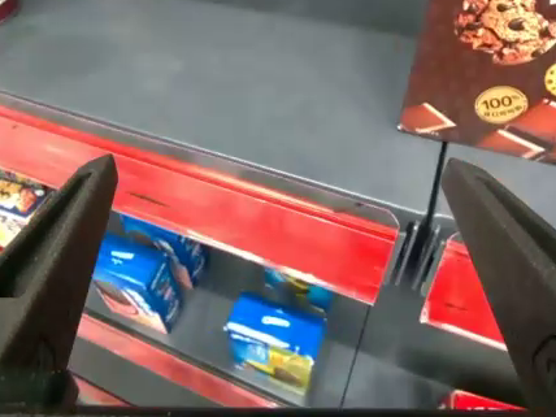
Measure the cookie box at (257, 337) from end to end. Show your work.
Real size: about 9.9 cm
Edge pixels: (224, 327), (316, 356)
Size in pixels = sqrt((316 - 224)^2 + (356 - 327)^2) = 96 px
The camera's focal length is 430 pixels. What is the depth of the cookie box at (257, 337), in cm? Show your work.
Depth = focal length * real size / size in pixels = 430 * 9.9 / 96 = 44.3 cm
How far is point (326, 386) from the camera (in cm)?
52.9
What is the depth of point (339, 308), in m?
0.59
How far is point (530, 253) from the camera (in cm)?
8.6
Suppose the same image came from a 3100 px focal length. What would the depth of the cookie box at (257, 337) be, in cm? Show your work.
Depth = focal length * real size / size in pixels = 3100 * 9.9 / 96 = 319.7 cm
